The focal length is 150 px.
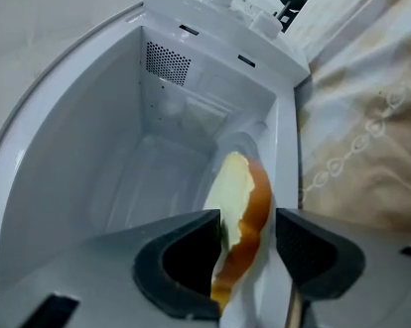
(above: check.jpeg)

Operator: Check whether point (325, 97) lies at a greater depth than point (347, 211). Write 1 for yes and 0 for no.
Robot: 1
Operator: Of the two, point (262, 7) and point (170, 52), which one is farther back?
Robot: point (262, 7)
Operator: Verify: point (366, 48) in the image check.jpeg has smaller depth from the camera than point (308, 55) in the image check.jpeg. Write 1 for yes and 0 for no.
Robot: 1
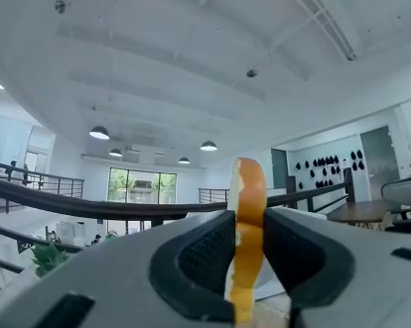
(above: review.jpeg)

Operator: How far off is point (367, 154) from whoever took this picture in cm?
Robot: 256.8
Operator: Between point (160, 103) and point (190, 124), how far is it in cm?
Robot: 146.5
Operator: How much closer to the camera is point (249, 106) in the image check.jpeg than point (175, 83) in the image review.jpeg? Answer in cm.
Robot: 337.8
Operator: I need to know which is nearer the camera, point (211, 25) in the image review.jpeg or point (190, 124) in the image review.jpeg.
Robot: point (211, 25) in the image review.jpeg
